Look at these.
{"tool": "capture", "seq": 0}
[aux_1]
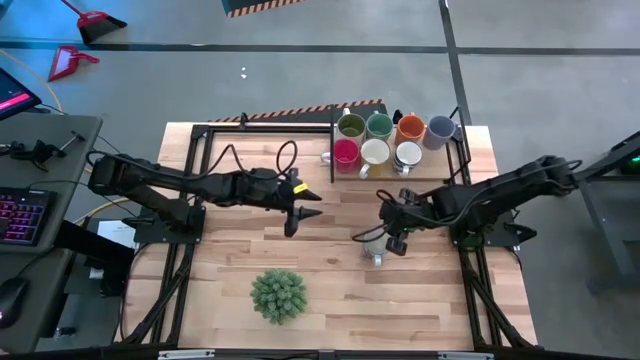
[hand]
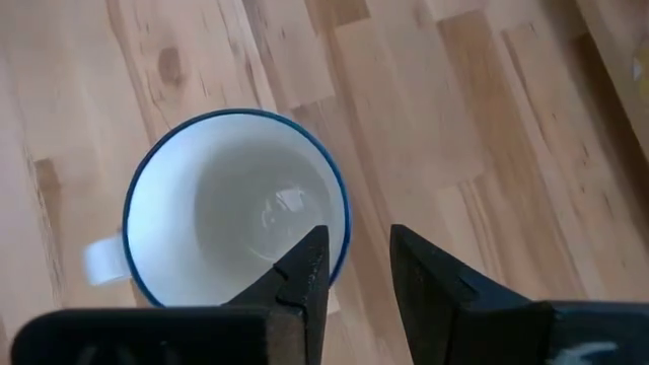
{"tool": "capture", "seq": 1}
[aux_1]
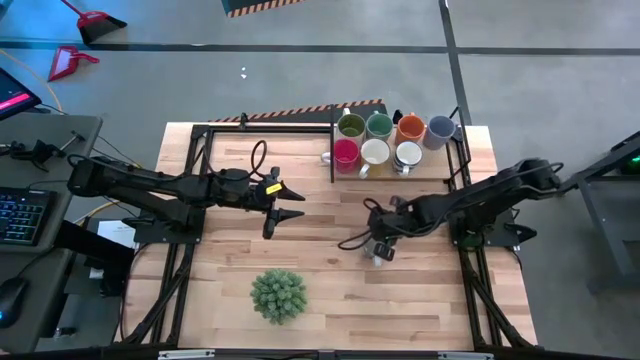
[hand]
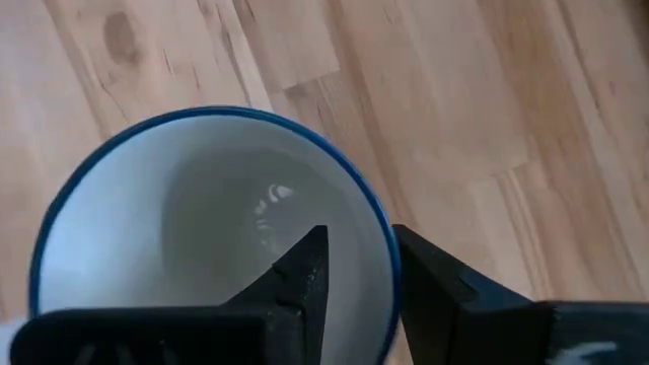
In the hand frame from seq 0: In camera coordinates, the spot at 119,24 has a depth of 0.24 metres.
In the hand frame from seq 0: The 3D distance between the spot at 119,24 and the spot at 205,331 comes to 0.29 metres.
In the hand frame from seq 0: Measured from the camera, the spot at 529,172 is 0.23 metres away.
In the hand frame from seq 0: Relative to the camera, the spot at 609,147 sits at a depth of 0.23 metres.
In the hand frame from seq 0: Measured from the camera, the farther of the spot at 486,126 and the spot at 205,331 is the spot at 486,126.
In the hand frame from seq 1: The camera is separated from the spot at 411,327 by 0.08 metres.
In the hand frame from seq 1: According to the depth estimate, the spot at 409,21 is 0.19 metres from the camera.
